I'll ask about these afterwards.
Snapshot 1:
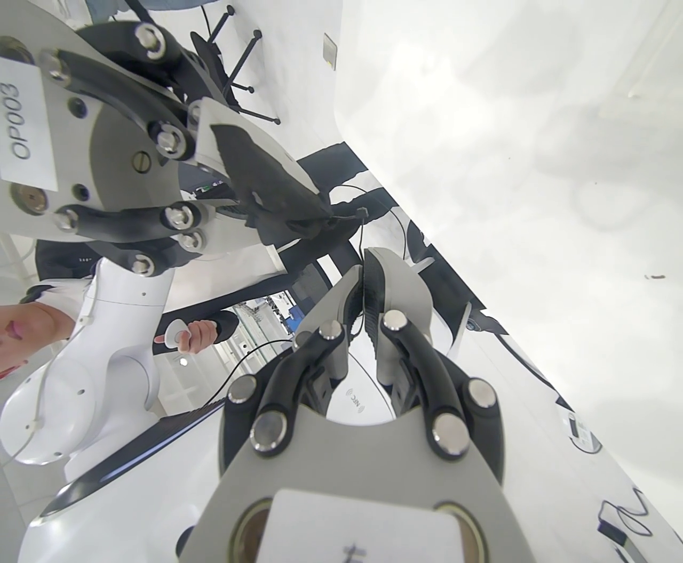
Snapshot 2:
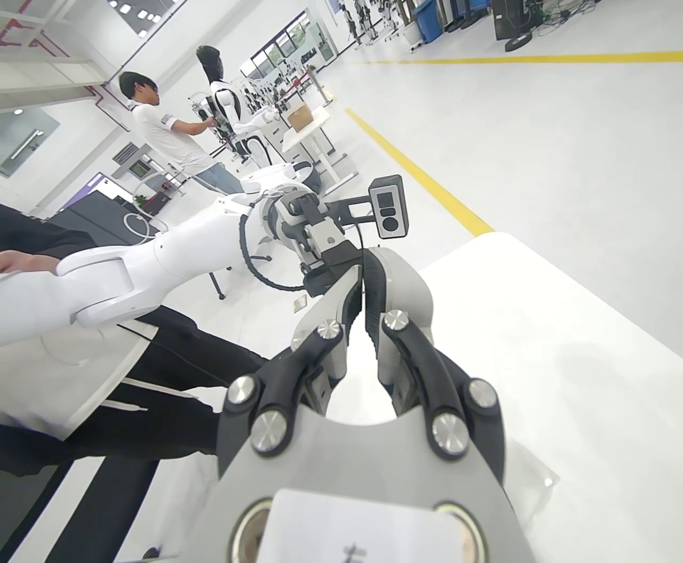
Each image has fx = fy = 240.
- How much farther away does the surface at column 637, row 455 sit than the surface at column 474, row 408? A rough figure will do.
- Estimated 19 cm.
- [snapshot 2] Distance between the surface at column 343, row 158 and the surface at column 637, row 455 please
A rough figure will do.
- Just about 333 cm.
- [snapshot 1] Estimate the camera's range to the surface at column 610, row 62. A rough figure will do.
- It's 17 cm away.
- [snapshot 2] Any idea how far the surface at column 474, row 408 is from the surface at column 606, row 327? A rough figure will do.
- Best guess: 43 cm.
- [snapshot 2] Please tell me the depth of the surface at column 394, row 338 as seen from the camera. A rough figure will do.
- Maybe 8 cm.
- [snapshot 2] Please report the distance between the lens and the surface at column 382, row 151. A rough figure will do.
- The depth is 269 cm.
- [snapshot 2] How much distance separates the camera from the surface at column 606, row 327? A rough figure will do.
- Depth: 34 cm.
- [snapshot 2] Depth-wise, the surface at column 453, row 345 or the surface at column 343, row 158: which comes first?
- The surface at column 453, row 345 is closer to the camera.
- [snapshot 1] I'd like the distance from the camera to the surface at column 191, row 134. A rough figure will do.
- Approximately 8 cm.
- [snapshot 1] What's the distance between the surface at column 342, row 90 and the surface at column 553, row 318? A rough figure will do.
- About 47 cm apart.
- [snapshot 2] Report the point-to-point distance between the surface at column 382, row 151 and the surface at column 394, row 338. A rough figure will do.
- About 292 cm.
